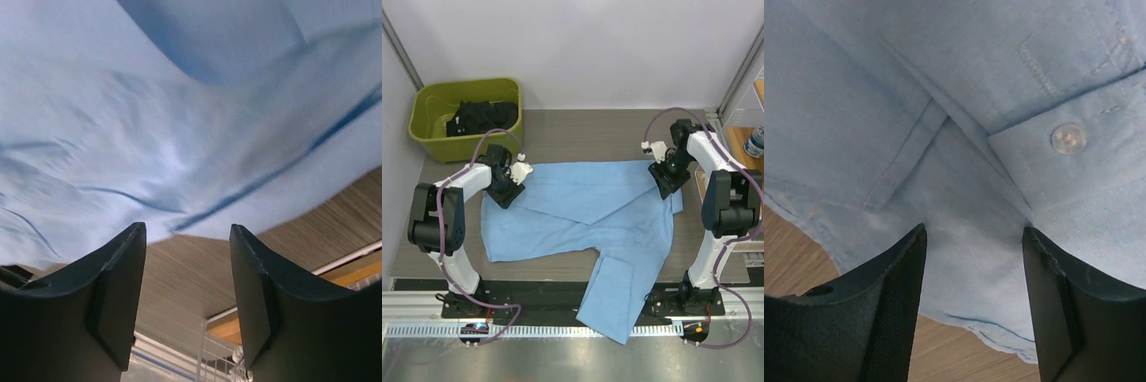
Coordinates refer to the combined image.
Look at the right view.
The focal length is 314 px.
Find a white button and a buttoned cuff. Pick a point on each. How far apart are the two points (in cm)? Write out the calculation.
White button: pixel (1069, 138), depth ≈ 11.7 cm
Buttoned cuff: pixel (1095, 151), depth ≈ 11.8 cm
Difference in the image plane ≈ 1.2 cm
Depth difference = 11.8 - 11.7 = 0.1 cm
Distance = √(difference in the image plane² + depth difference²) = √(1.2² + 0.1²) = 1.2 cm
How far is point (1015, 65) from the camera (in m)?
0.10
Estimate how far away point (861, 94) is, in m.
0.12
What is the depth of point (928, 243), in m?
0.16
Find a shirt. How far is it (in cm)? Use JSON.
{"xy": [968, 95], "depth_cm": 11.4}
